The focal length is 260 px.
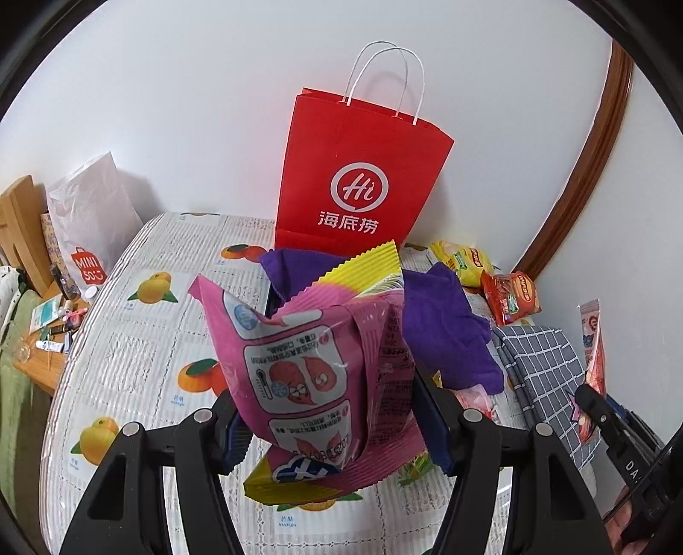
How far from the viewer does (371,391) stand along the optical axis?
0.278 feet

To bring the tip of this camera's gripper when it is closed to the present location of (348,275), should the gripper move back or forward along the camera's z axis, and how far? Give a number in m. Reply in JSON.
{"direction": "back", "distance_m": 0.022}

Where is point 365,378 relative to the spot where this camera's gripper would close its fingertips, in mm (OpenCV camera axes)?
(9, -9, -49)

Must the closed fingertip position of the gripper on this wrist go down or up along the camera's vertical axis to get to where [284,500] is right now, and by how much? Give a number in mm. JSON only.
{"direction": "down", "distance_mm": 50}

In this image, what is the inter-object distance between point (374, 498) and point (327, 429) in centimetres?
22.6

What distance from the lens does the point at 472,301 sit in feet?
1.648

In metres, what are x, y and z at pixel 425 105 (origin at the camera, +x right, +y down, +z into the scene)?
(0.160, -0.346, 0.360)

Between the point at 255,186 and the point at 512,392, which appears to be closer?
the point at 512,392

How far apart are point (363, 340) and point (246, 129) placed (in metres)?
0.461

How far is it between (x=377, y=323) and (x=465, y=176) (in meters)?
0.537

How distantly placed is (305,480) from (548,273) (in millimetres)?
825

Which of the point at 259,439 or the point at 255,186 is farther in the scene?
the point at 255,186

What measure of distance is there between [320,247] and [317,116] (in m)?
0.226

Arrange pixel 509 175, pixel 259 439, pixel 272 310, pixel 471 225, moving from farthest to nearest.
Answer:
pixel 471 225
pixel 509 175
pixel 272 310
pixel 259 439

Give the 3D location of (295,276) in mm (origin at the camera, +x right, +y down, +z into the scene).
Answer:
(-65, -31, 405)

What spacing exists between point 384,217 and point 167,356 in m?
0.375

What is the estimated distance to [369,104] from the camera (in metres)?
0.341

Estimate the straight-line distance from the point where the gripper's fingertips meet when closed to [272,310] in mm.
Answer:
212

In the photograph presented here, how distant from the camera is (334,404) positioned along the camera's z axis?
0.240ft

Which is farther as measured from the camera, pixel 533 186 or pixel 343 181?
pixel 533 186

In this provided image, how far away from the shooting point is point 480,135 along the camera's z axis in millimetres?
398

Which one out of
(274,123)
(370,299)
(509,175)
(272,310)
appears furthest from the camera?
(509,175)

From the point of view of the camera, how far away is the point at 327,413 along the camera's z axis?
0.072 m

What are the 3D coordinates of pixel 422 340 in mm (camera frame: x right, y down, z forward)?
(131, 66, 384)

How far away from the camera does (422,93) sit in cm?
34.3

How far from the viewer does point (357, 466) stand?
9.6 centimetres

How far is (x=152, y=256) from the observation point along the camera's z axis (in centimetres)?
36.8
